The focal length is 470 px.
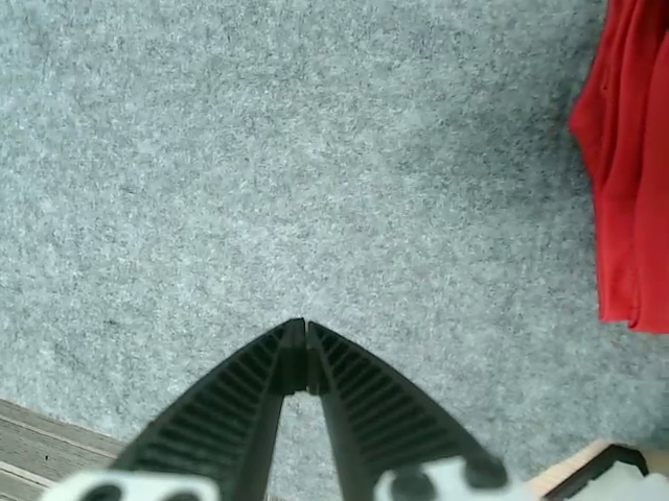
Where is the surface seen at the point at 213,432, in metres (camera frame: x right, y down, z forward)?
(-0.021, 0.033, 0.085)

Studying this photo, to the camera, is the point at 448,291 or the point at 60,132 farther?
the point at 60,132

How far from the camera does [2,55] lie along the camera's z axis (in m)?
0.28

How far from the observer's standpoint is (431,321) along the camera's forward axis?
24.0 cm

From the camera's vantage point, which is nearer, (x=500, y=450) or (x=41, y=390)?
(x=500, y=450)

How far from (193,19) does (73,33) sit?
0.246ft

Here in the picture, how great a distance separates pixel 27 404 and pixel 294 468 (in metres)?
0.19

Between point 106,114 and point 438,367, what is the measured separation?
0.23 metres

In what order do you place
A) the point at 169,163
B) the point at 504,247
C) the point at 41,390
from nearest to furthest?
the point at 504,247 < the point at 169,163 < the point at 41,390

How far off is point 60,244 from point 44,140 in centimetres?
6.2

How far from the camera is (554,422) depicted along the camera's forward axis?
23.1 centimetres

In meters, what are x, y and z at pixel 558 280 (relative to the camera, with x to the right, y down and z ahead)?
(0.106, 0.013, 0.222)

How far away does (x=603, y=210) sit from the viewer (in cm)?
19.9

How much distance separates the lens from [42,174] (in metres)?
0.28

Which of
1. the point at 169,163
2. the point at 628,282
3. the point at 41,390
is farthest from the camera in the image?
the point at 41,390

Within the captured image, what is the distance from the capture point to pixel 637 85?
0.17m

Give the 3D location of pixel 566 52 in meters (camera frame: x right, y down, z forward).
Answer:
(0.101, -0.086, 0.204)

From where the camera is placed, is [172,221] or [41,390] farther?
[41,390]

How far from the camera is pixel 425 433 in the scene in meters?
0.08

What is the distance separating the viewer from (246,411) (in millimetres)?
91

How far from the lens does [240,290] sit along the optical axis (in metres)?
0.26

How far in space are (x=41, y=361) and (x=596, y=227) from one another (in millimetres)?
330

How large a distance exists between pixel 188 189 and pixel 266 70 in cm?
7.6
